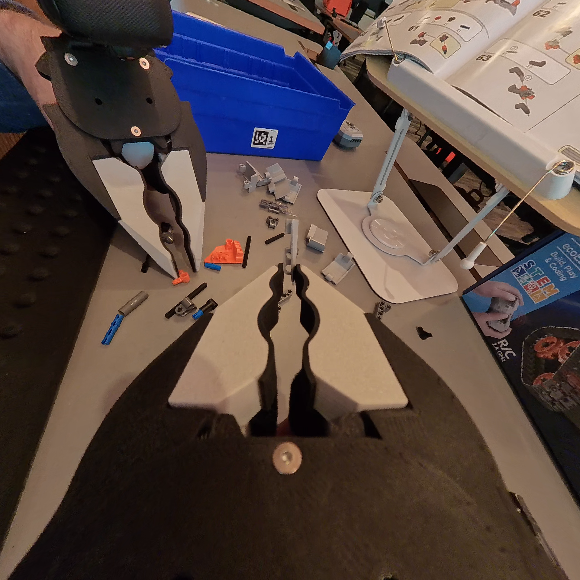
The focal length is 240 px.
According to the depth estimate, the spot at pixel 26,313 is 15.8 centimetres from the camera.
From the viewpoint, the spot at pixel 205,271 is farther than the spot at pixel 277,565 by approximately 20.7 centimetres.
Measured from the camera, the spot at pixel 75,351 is 17.2 centimetres away.
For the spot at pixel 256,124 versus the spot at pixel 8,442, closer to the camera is the spot at pixel 8,442.
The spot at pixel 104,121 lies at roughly 16.0 centimetres from the camera.
